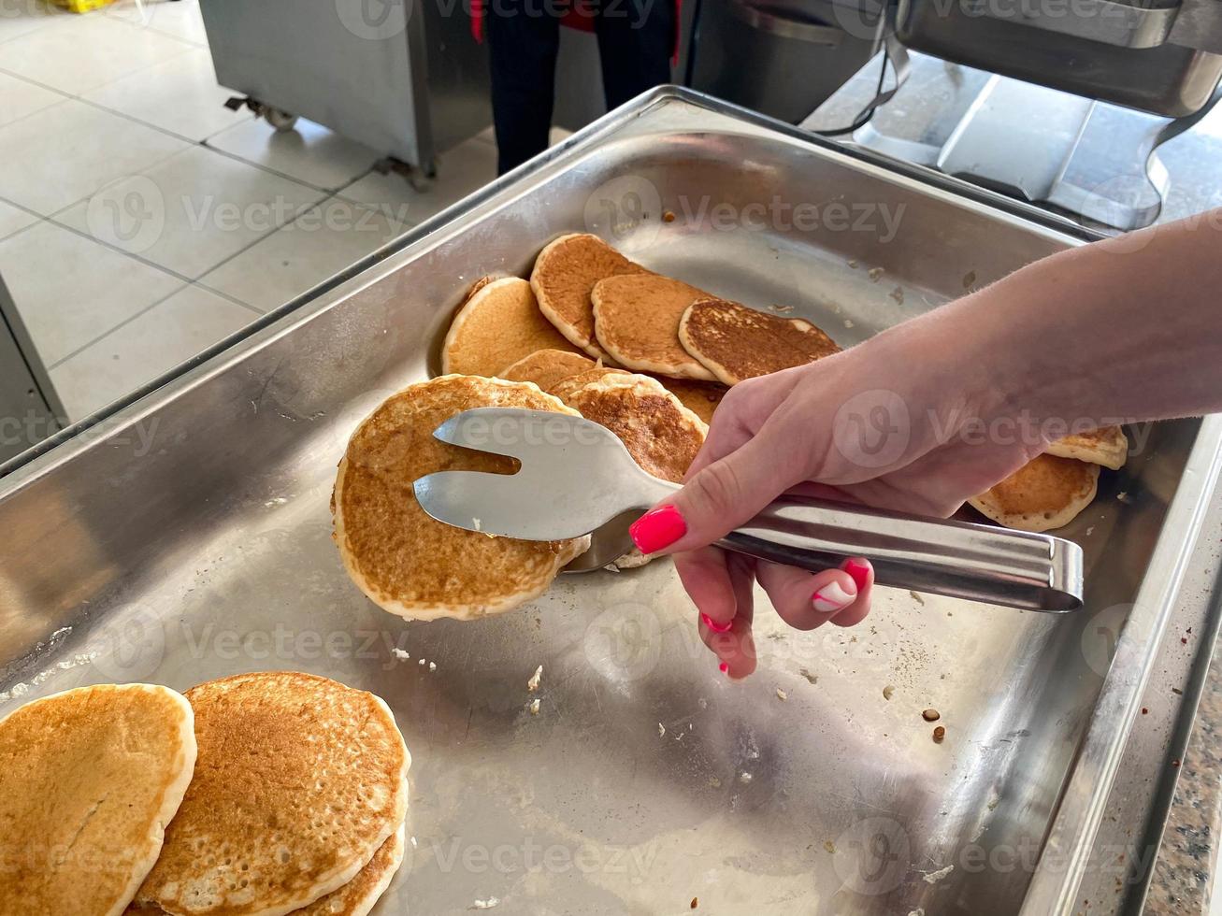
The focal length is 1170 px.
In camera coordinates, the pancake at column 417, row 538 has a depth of 0.41 m.
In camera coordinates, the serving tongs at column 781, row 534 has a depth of 0.35 m.
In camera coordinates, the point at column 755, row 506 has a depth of 0.35 m.
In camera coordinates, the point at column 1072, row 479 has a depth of 0.48 m.
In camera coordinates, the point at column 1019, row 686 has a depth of 0.43 m.
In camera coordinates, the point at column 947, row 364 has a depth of 0.36 m.
